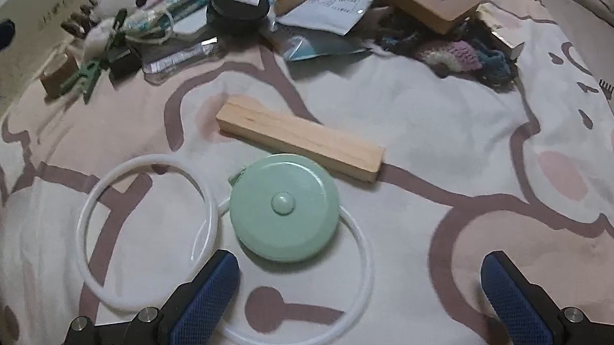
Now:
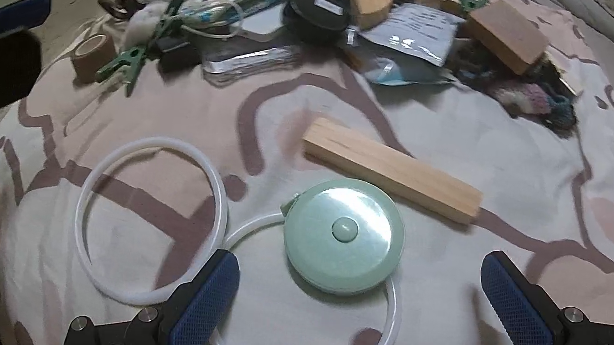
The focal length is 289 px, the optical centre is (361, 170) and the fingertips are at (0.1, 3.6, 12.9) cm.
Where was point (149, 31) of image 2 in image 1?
[101, 45]
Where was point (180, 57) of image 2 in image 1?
[127, 63]
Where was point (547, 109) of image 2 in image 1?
[478, 65]
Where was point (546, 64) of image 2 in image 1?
[473, 20]
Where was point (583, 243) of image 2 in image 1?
[524, 198]
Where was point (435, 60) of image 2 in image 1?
[341, 30]
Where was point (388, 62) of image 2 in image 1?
[300, 39]
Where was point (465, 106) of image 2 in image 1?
[383, 71]
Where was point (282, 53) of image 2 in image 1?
[206, 47]
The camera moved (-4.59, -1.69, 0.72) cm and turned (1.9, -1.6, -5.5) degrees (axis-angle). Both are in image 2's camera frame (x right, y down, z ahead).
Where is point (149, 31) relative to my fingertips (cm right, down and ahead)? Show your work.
In image 1: (101, 45)
Lens distortion: too large to triangulate
Estimated depth ≈ 15.3 cm
Right of the camera ≈ -15.9 cm
Down from the camera ≈ -10.4 cm
From the fingertips = (right, down, depth) - fingertips = (-15.9, -10.4, 15.3) - (0.1, 3.6, 12.9) = (-16.0, -14.0, 2.4) cm
Between the fingers? no
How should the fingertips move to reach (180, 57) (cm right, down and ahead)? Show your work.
In image 1: (127, 63)
Lens distortion: too large to triangulate
Estimated depth ≈ 15.1 cm
Right of the camera ≈ -11.8 cm
Down from the camera ≈ -7.5 cm
From the fingertips = (right, down, depth) - fingertips = (-11.8, -7.5, 15.1) - (0.1, 3.6, 12.9) = (-11.9, -11.1, 2.2) cm
Between the fingers? no
